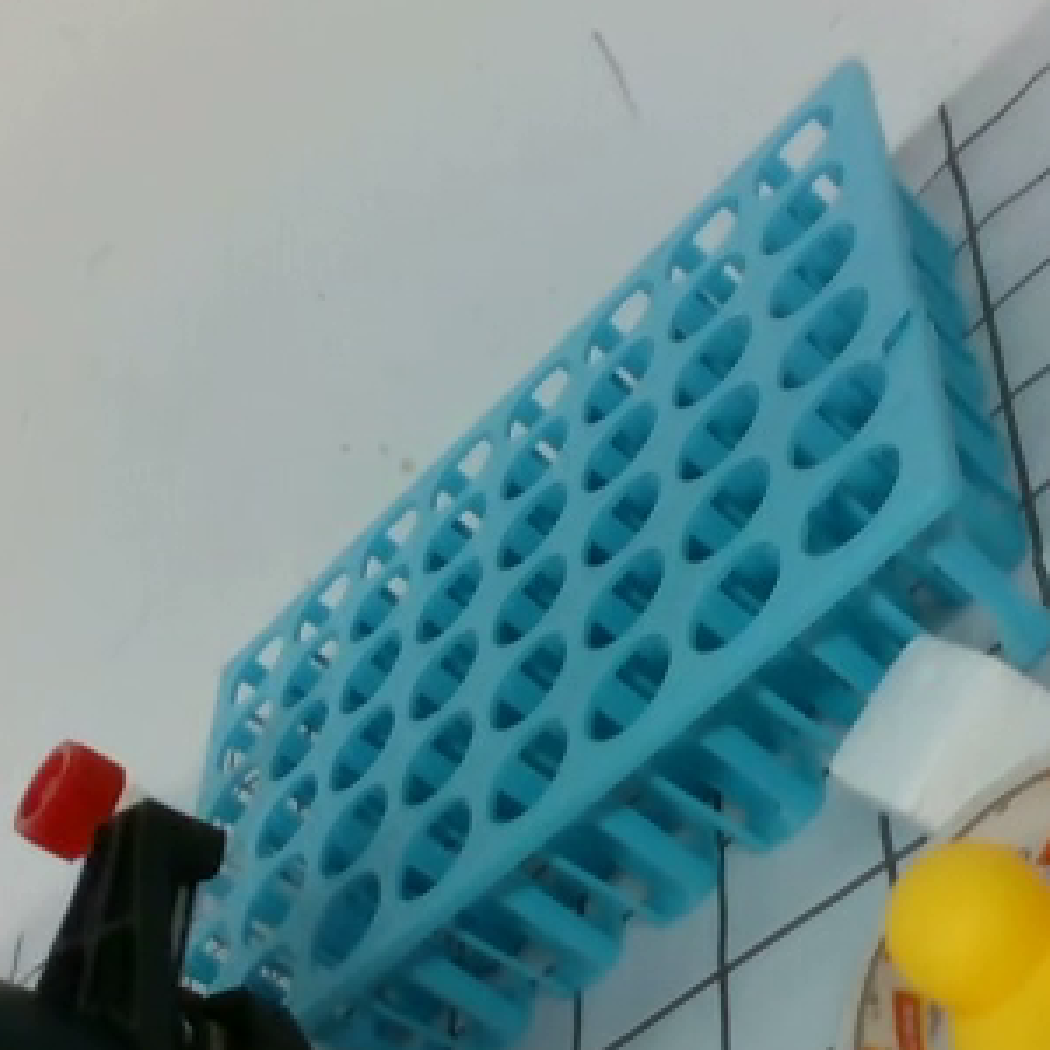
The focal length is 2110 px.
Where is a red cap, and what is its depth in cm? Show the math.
Location: (71, 799)
Opposite edges: (45, 849), (95, 749)
Apparent size = sqrt((95 - 45)^2 + (849 - 749)^2) = 112 px
Real size: about 2.7 cm
Depth = focal length * real size / apparent size = 2110 * 2.7 / 112 = 50.9 cm
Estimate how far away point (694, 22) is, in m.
0.590
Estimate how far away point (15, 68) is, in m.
0.612
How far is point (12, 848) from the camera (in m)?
0.834
